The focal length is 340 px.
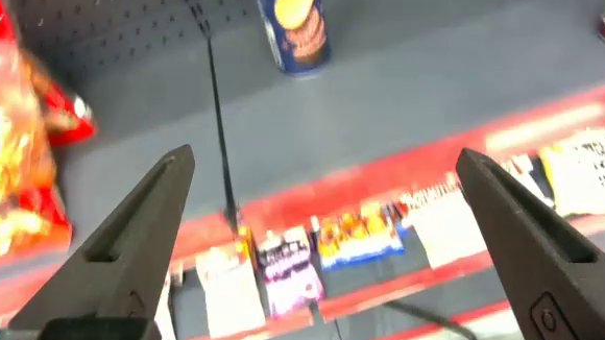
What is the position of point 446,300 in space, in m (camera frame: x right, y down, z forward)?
(0.416, 0.378, 0.979)

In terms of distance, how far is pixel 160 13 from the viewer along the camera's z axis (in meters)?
0.467

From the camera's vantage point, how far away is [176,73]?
46.6 centimetres

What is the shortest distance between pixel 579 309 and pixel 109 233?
106mm

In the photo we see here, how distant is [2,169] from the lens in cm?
33.5

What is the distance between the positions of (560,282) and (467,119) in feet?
0.878

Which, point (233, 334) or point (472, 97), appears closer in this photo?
point (472, 97)

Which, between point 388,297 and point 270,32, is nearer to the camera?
point 270,32

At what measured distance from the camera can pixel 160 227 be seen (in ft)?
0.310

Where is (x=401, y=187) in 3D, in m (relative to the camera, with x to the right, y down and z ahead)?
(0.092, 0.017, 0.321)

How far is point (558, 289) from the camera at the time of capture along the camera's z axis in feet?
0.247

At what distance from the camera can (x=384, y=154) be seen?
0.313 metres

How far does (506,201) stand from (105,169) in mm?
408

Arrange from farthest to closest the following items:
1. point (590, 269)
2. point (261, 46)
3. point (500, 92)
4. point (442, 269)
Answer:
1. point (442, 269)
2. point (261, 46)
3. point (500, 92)
4. point (590, 269)

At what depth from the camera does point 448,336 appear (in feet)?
3.153

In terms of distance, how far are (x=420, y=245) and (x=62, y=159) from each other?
60.7 cm

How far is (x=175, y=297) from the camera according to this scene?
73.1 cm

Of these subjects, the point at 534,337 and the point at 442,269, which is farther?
the point at 442,269

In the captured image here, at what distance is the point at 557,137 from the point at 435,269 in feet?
1.309

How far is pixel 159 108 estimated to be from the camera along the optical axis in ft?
1.412

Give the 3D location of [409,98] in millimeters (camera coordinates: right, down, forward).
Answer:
(108, -72, 345)

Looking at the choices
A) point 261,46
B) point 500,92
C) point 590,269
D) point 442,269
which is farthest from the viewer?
point 442,269

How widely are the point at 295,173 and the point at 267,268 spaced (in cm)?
43.0
